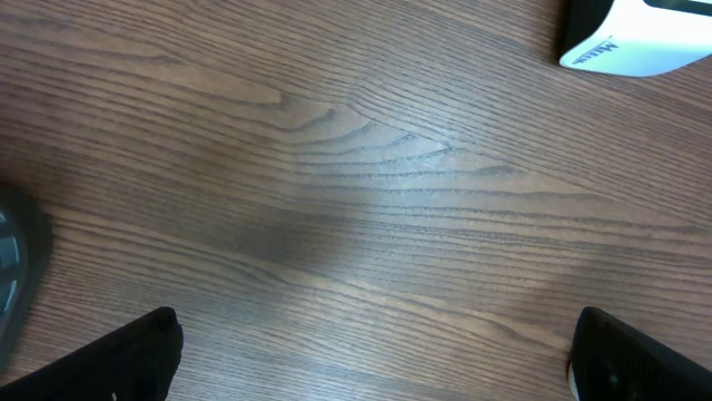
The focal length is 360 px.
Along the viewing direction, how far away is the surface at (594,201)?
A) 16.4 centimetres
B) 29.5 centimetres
B
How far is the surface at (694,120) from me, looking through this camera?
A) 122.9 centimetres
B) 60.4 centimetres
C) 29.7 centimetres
C
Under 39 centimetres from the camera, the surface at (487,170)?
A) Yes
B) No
A
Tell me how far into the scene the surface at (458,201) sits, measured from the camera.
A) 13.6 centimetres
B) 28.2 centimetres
B
